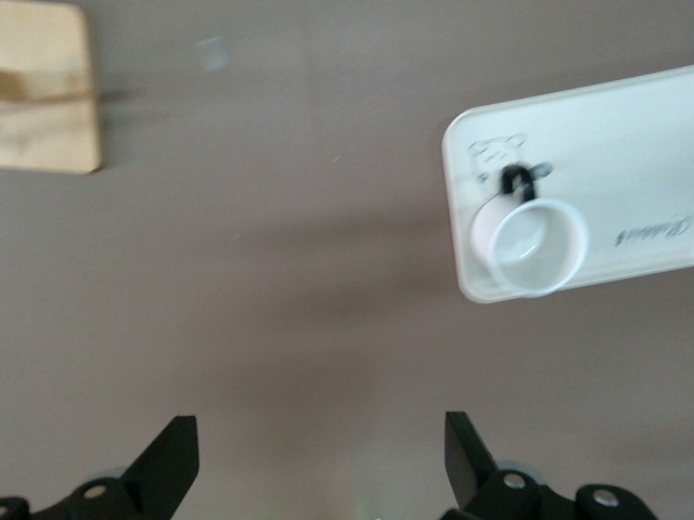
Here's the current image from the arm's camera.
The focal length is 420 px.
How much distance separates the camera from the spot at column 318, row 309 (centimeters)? Roughly 51 cm
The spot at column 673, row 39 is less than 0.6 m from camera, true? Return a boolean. True
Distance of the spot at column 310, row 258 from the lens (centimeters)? Roughly 49 cm
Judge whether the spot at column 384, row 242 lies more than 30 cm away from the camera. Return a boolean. True
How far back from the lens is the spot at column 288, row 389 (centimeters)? Roughly 54 cm
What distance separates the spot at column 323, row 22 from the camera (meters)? Roughly 0.42 m
